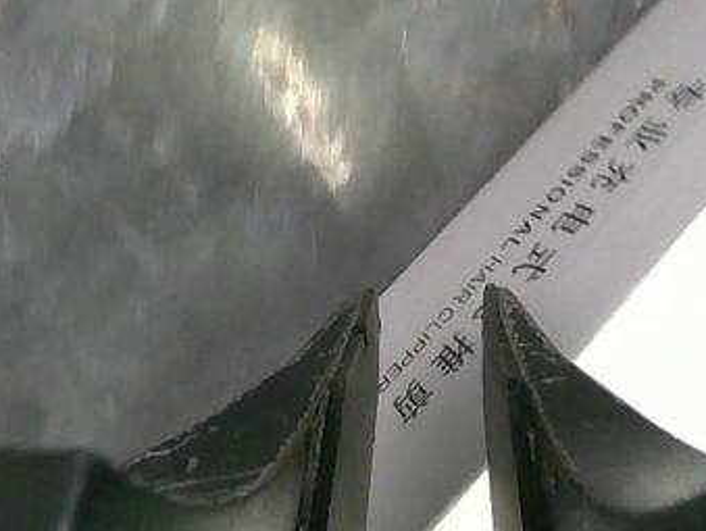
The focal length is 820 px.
**Does the surface at column 402, row 469 lie farther from the camera than the surface at column 311, row 357? Yes or no?**
yes

**need distance the surface at column 598, row 165 to the surface at column 311, row 357
Roughly is fine.**
It's about 3 inches.

**What distance separates the surface at column 288, row 7 from the surface at column 679, row 452? Roughly is fine.**
Around 5 inches.

**The surface at column 598, row 165 or the surface at column 679, row 452: which one is nearer the camera?**
I'd say the surface at column 679, row 452.

**Seen from the camera, which is farther off, the surface at column 417, row 217 or the surface at column 288, row 7?**
That's the surface at column 417, row 217.

